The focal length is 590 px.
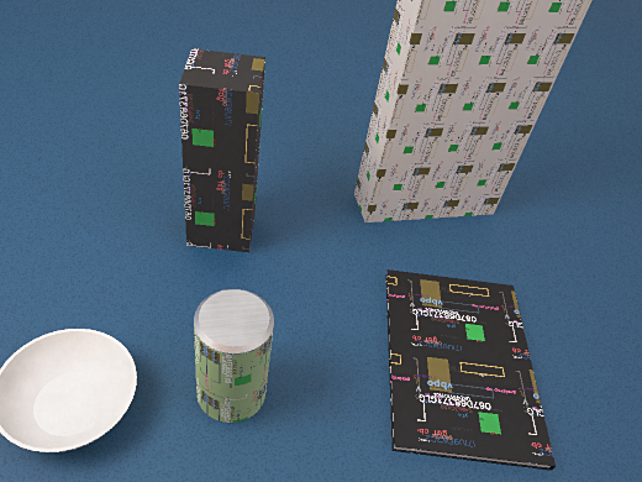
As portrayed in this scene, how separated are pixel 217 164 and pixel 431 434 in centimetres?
33.7

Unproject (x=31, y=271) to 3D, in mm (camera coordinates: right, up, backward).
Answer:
(-319, -33, -640)

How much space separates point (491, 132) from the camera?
0.702m

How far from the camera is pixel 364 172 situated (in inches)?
29.62

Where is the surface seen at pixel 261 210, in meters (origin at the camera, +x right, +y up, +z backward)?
(-0.077, 0.038, -0.756)

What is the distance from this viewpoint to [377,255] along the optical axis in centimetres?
72.7

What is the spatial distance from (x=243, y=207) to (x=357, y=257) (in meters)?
0.157

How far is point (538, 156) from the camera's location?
0.920 metres

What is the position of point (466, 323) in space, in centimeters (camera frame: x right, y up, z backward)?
(15.8, -9.0, -65.8)

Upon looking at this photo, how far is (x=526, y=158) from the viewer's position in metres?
0.911

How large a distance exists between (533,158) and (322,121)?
323 mm

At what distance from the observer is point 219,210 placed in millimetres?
655

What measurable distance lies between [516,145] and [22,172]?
61.9cm

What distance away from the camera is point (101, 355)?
0.559 metres

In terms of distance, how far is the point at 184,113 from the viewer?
1.858 feet

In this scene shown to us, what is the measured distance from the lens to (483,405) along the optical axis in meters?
0.587

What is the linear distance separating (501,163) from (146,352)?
47.4cm
